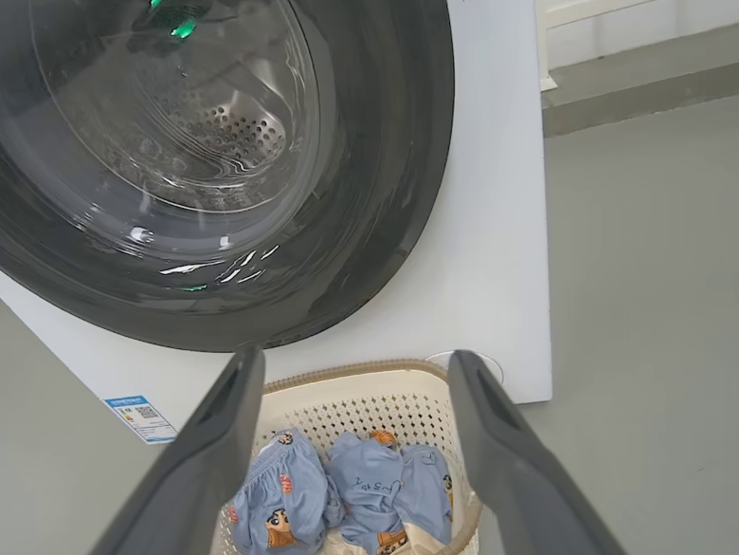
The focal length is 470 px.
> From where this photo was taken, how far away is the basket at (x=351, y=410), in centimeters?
54.2
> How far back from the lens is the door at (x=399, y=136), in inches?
12.6
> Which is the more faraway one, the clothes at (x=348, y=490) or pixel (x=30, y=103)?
clothes at (x=348, y=490)
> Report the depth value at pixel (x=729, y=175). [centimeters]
80.7
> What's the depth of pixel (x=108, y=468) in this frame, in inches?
26.2
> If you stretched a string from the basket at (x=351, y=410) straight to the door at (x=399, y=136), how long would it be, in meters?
0.336
